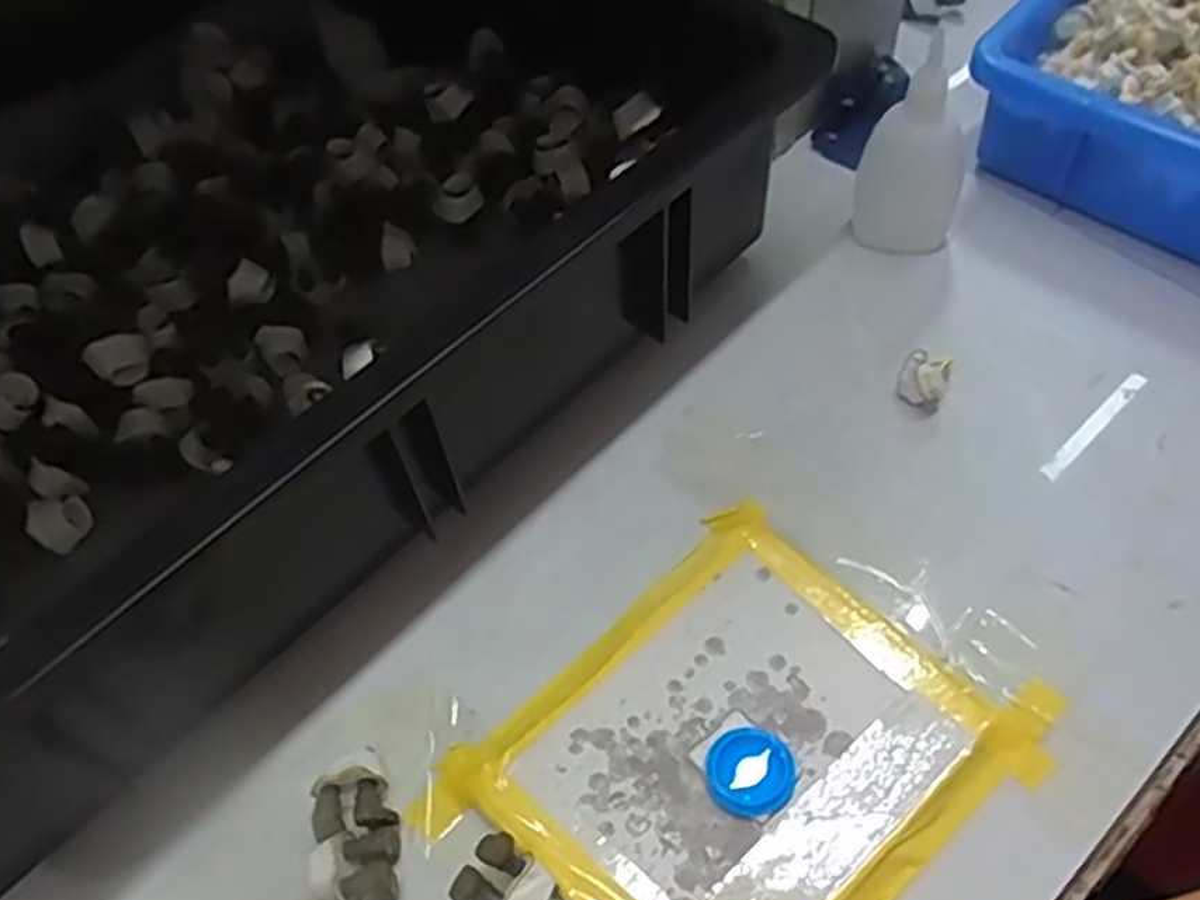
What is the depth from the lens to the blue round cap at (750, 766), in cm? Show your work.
Edge pixels: (704, 773), (798, 773)
Actual size across the line of sight ≈ 3.2 cm
Apparent size = 798 - 704 = 94 px
Focal length ≈ 980 px
Depth = focal length · actual size / apparent size = 980 · 3.2 / 94 = 33.4 cm
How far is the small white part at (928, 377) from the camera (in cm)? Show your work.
Edge pixels: (948, 357), (926, 412)
Actual size across the line of sight ≈ 2.5 cm
Apparent size = √((948 - 926)² + (412 - 357)²) = 59 px
Depth = focal length · actual size / apparent size = 980 · 2.5 / 59 = 41.5 cm
